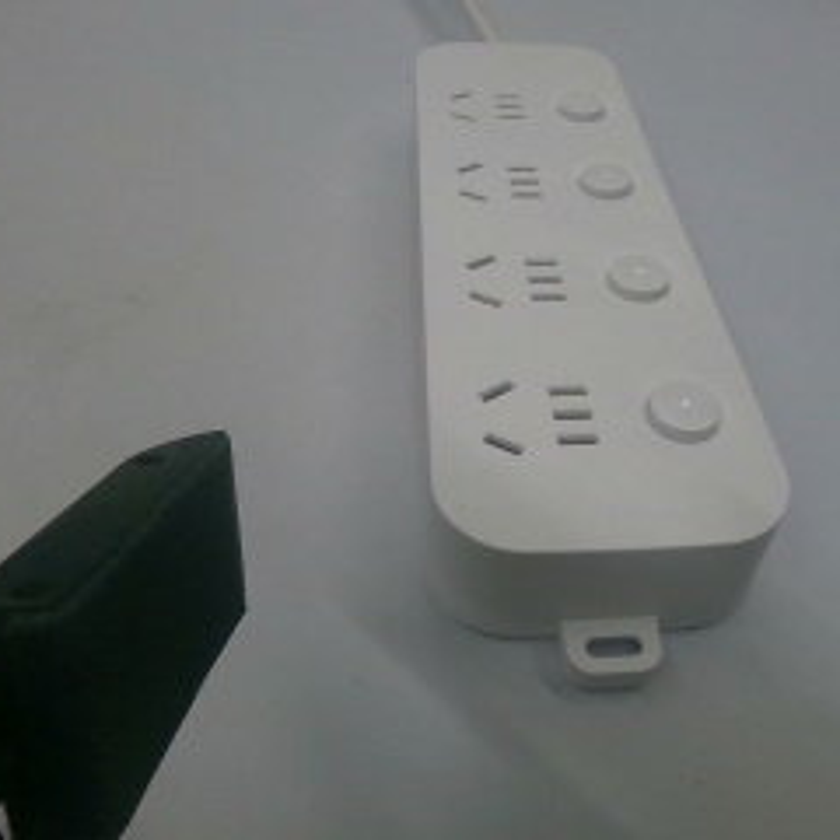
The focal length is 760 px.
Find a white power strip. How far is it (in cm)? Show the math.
Location: (582, 330)
Edges: (428, 367), (736, 357)
Span in pixels = √((736 - 428)² + (367 - 357)²) = 308 px
Actual span ≈ 6.6 cm
Depth = focal length × actual span / span in pixels = 760 × 6.6 / 308 = 16.3 cm
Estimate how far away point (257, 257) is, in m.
0.224
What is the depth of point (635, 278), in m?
0.174
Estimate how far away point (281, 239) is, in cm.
23.1
